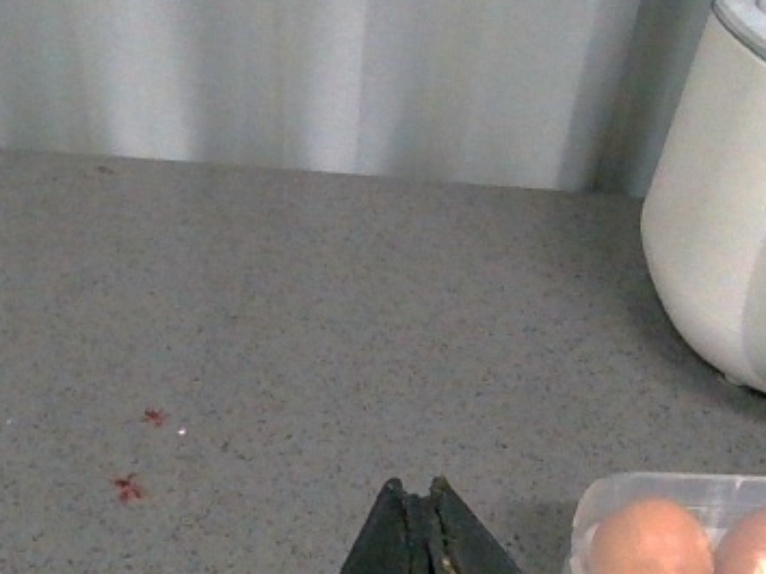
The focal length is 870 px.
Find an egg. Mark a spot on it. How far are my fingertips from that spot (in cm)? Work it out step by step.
Where the fingertips would meet: at (401, 511), depth ≈ 10.2 cm
Egg: at (652, 553), depth ≈ 29.2 cm
Forward = object depth - fingertip depth = 29.2 - 10.2 = 19.0 cm
Right of the fingertips ≈ 10.2 cm
Down from the fingertips ≈ 5.5 cm
Total distance = √(forward² + right² + down²) = √(19.0² + 10.2² + 5.5²) = 22.3 cm
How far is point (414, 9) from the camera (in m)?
0.577
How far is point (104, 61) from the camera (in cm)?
61.6
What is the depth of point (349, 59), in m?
0.599
